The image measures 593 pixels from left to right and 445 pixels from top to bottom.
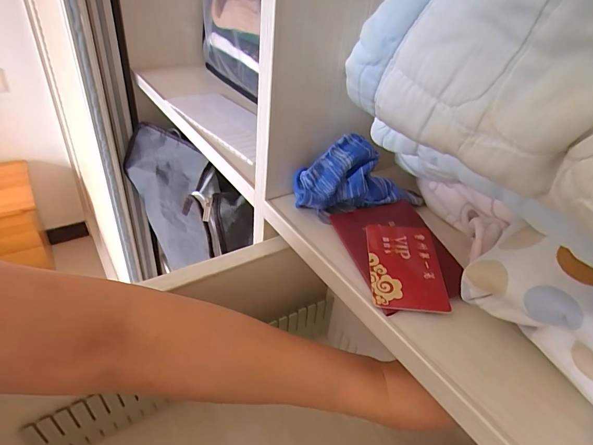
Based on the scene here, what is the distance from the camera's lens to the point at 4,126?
1365 mm

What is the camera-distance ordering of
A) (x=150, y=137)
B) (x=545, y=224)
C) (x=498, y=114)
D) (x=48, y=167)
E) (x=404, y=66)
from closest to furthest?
(x=498, y=114)
(x=404, y=66)
(x=545, y=224)
(x=150, y=137)
(x=48, y=167)

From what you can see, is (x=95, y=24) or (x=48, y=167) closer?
(x=95, y=24)

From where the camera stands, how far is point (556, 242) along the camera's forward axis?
20.8 centimetres

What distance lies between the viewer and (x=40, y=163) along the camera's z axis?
1459mm

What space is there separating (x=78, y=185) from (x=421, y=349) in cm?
164.4

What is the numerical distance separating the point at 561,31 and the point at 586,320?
0.443 ft

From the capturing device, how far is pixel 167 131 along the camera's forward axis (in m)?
0.693

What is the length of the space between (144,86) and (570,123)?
624mm

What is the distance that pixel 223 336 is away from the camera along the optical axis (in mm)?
265

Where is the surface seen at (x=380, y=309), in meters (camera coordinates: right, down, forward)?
(0.059, 0.060, 0.260)

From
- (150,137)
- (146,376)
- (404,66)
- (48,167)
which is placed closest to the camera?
(404,66)

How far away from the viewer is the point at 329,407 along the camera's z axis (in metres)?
0.275

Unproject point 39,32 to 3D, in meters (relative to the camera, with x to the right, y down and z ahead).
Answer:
(-0.779, -0.576, 1.134)

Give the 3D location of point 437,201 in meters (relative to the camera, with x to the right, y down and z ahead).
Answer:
(0.135, -0.020, 0.358)

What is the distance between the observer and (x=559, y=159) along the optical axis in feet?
0.490

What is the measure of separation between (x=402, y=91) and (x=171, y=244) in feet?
1.824

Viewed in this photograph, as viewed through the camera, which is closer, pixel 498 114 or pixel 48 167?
pixel 498 114

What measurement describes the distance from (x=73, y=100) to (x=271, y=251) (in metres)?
1.206

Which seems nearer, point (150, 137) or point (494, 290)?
point (494, 290)

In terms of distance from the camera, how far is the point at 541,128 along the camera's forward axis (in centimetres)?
14.5

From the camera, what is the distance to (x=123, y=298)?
251 millimetres

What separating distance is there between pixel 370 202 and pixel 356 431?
23.6cm
